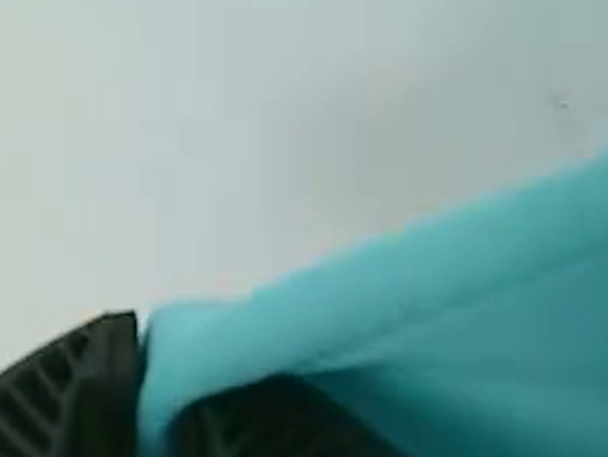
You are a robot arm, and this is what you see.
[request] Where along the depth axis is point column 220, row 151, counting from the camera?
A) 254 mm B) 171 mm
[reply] A)
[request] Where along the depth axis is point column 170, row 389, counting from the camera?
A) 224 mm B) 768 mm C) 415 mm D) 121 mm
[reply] D)
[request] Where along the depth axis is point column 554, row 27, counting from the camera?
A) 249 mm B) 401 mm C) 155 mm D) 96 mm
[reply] A)
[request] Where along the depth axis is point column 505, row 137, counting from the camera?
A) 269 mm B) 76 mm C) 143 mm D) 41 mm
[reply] A)
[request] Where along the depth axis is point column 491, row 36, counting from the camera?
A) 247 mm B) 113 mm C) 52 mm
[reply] A)
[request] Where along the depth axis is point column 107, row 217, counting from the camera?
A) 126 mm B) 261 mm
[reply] B)
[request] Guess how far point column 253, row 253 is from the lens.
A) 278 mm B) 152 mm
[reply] A)
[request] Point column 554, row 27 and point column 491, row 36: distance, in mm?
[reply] 15 mm.
